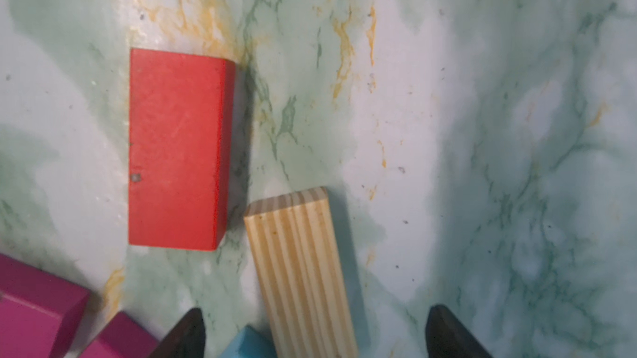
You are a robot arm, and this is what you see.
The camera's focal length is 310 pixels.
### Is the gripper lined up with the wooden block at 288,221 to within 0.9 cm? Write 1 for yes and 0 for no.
0

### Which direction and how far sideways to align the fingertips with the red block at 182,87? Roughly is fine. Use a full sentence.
Relative to the jaws, the side-to-side position of the red block at 182,87 is 4 cm left.

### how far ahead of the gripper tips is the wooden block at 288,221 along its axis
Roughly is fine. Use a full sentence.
Moving straight along its axis, the tool tip reaches the level of the wooden block at 288,221 after 2 cm.

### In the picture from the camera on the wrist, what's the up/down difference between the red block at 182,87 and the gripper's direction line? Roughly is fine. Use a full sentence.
On the wrist cam picture, the red block at 182,87 is away from where the fingers aim, vertically, by 6 cm up.

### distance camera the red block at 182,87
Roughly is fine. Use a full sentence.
The red block at 182,87 lies at roughly 10 cm from the camera.

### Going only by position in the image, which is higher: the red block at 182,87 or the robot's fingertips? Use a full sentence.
In the image, the red block at 182,87 appears higher than the robot's fingertips.

